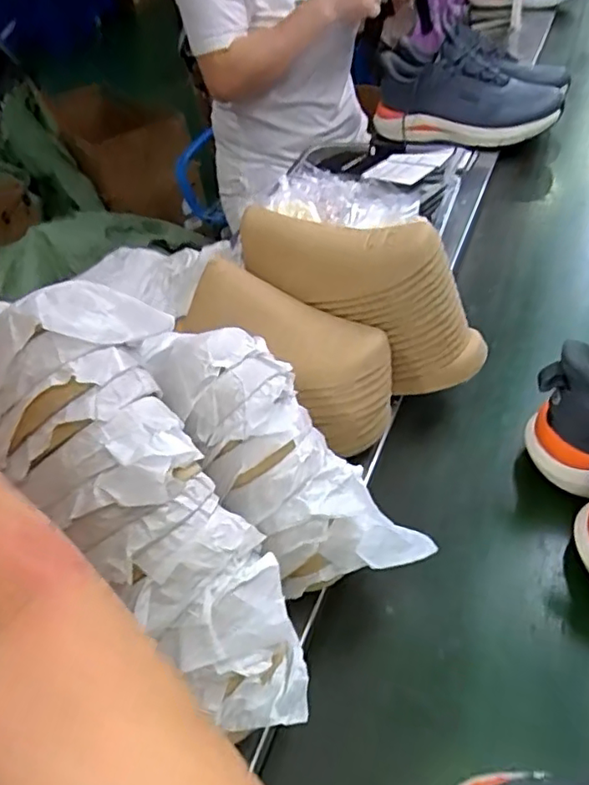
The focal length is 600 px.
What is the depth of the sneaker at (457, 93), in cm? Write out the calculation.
Edges: (380, 94), (562, 112)
Physical size parallel to the image plane: about 32.8 cm
Size in the image = sqrt((562 - 380)^2 + (112 - 94)^2) = 183 px
Distance from the camera = focal length * physical size / size in the image = 600 * 32.8 / 183 = 107.5 cm
